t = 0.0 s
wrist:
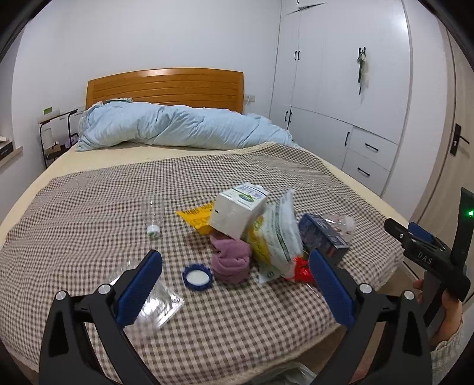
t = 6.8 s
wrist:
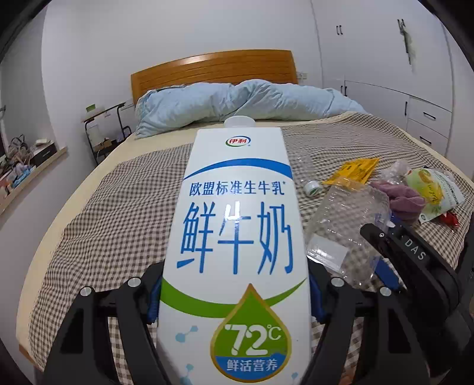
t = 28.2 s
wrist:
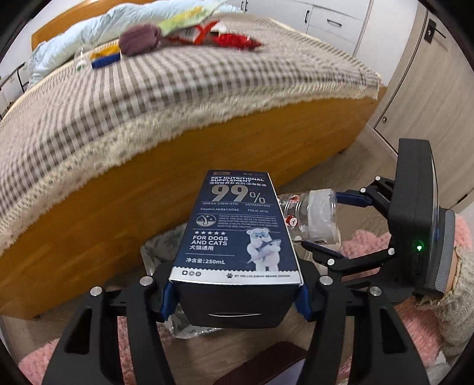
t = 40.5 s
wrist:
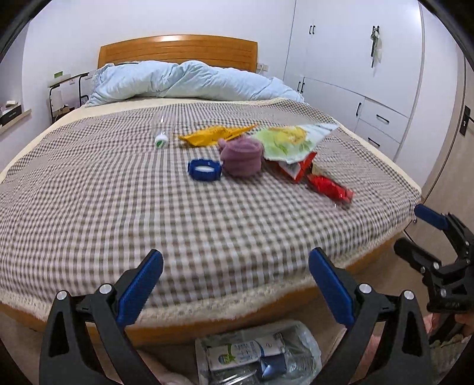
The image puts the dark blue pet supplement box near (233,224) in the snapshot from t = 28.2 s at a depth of 11 centimeters.
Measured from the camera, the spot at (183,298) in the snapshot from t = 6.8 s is 7 centimeters away.
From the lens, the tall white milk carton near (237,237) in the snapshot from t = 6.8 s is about 9 centimeters away.
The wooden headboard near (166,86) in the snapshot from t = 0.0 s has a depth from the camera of 157 centimeters.
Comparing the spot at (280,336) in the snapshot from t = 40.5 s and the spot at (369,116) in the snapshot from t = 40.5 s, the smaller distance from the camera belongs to the spot at (280,336) in the snapshot from t = 40.5 s.
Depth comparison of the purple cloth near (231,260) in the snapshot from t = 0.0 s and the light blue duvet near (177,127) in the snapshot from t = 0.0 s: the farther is the light blue duvet.
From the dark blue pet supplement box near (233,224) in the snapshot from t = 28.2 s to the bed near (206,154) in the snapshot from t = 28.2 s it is 16 centimeters.
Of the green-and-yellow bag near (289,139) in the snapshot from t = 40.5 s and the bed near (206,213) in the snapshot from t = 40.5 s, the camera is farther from the green-and-yellow bag.
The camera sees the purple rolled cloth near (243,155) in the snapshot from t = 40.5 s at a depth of 26 centimeters.
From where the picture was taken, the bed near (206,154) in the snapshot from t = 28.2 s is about 25 centimeters away.
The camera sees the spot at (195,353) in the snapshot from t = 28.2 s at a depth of 37 centimeters.
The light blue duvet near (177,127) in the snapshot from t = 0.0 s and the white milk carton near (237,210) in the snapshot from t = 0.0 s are 77 centimeters apart.
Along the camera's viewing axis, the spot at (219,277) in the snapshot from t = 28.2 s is 8 centimeters out.
